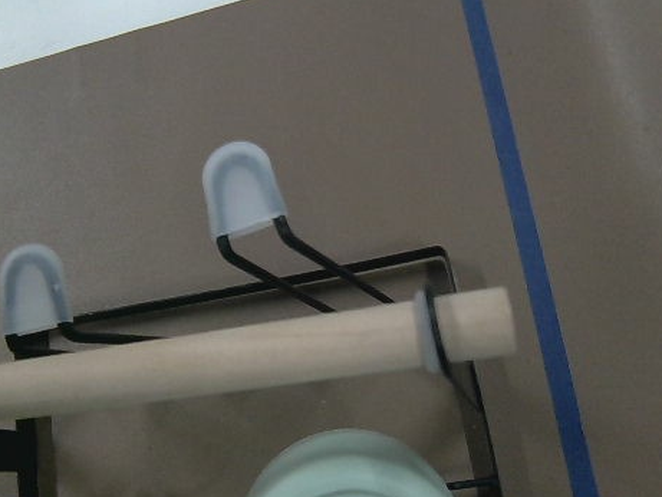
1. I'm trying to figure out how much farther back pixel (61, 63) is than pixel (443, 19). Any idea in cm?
The range offset of pixel (61, 63) beyond pixel (443, 19) is 5.5 cm.
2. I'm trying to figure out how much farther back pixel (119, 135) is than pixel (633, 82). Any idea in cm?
The range offset of pixel (119, 135) beyond pixel (633, 82) is 6.3 cm.
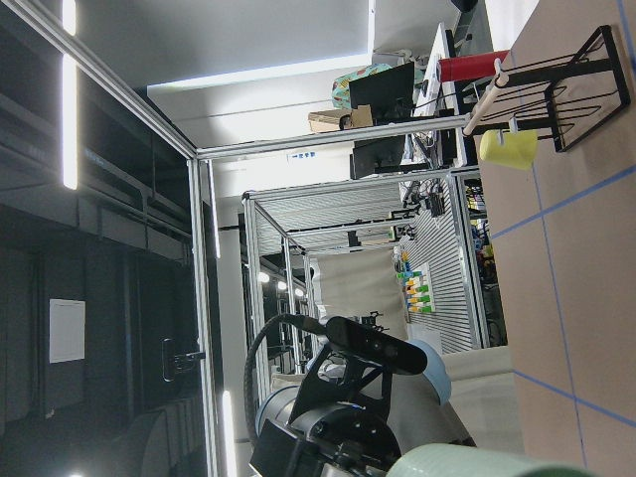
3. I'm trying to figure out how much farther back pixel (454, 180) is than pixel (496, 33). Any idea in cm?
The range offset of pixel (454, 180) beyond pixel (496, 33) is 67.1 cm.
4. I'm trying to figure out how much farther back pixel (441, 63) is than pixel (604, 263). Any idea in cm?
The range offset of pixel (441, 63) beyond pixel (604, 263) is 51.3 cm.
